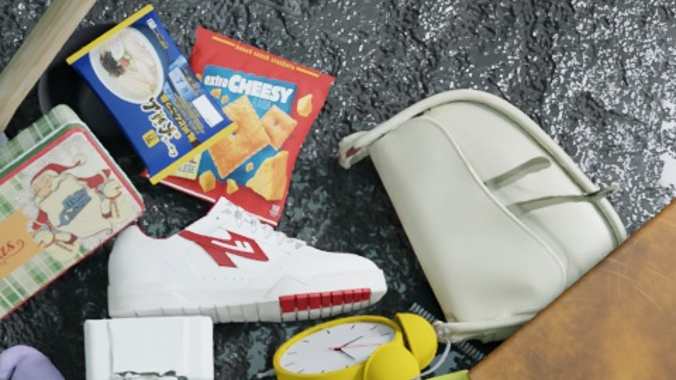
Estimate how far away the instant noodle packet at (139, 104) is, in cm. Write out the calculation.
Endpoints: (107, 31), (194, 155)
Actual size ≈ 13.0 cm
Size in pixels = √((194 − 107)² + (155 − 31)²) = 151 px
Focal length ≈ 1290 px
Depth = focal length × actual size ÷ size in pixels = 1290 × 13.0 ÷ 151 = 111.1 cm
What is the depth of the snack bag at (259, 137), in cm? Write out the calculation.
Endpoints: (266, 51), (209, 200)
Actual size ≈ 14.2 cm
Size in pixels = √((266 − 209)² + (200 − 51)²) = 160 px
Depth = focal length × actual size ÷ size in pixels = 1290 × 14.2 ÷ 160 = 114.5 cm
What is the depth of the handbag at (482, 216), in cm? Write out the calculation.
Endpoints: (423, 99), (549, 303)
Actual size ≈ 20.3 cm
Size in pixels = √((549 − 423)² + (303 − 99)²) = 240 px
Depth = focal length × actual size ÷ size in pixels = 1290 × 20.3 ÷ 240 = 109.1 cm
